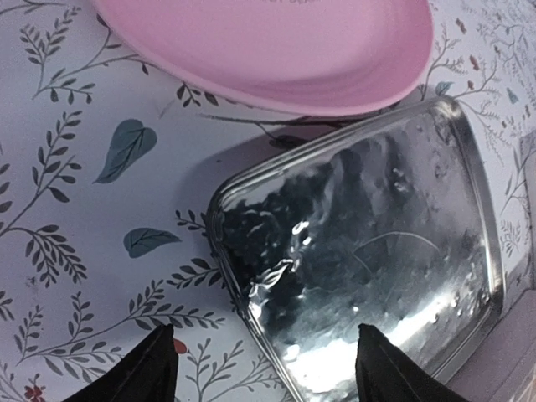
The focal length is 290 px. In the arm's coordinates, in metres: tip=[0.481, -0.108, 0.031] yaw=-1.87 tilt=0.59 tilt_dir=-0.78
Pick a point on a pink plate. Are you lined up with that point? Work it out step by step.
Pink plate: pixel (276, 50)
Going straight down, the gripper lands at: (249, 319)
Offset right in the image ~ 0.012 m
Offset up in the image ~ 0.124 m
Image right, in the arm's axes = (cos(yaw), sin(yaw)) = (cos(-1.87), sin(-1.87)) = (-0.295, -0.956)
Image up, in the arm's axes = (-sin(yaw), cos(yaw)) = (0.956, -0.295)
Move = offset right * image right + offset up * image up = 0.012 * (-0.295, -0.956) + 0.124 * (0.956, -0.295) = (0.115, -0.048) m
New position = tip + move = (0.481, -0.108) + (0.115, -0.048) = (0.596, -0.156) m
Length of the move = sqrt(0.115**2 + (-0.048)**2) = 0.125 m
Lined up (within 0.02 m)? 0.125 >= 0.02, so no
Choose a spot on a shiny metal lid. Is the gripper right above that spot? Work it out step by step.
Shiny metal lid: pixel (377, 252)
Going straight down, the gripper lands at: (249, 319)
Offset right in the image ~ 0.068 m
Offset up in the image ~ 0.026 m
Image right, in the arm's axes = (cos(yaw), sin(yaw)) = (cos(-1.87), sin(-1.87)) = (-0.295, -0.956)
Image up, in the arm's axes = (-sin(yaw), cos(yaw)) = (0.956, -0.295)
Move = offset right * image right + offset up * image up = 0.068 * (-0.295, -0.956) + 0.026 * (0.956, -0.295) = (0.005, -0.073) m
New position = tip + move = (0.481, -0.108) + (0.005, -0.073) = (0.486, -0.181) m
Length of the move = sqrt(0.005**2 + (-0.073)**2) = 0.073 m
Lined up (within 0.02 m)? 0.073 >= 0.02, so no
